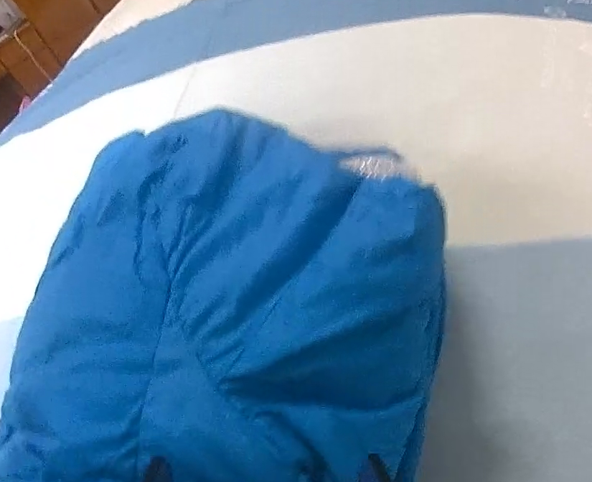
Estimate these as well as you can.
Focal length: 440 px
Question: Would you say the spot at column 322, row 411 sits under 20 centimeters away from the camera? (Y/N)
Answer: Y

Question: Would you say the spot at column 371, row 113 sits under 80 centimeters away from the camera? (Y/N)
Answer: Y

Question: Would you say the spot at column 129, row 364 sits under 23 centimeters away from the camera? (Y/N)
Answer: Y

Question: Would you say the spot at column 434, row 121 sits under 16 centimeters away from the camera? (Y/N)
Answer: N

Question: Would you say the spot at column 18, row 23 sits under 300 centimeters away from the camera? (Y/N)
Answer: Y

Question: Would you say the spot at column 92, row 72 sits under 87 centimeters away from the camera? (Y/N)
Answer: Y

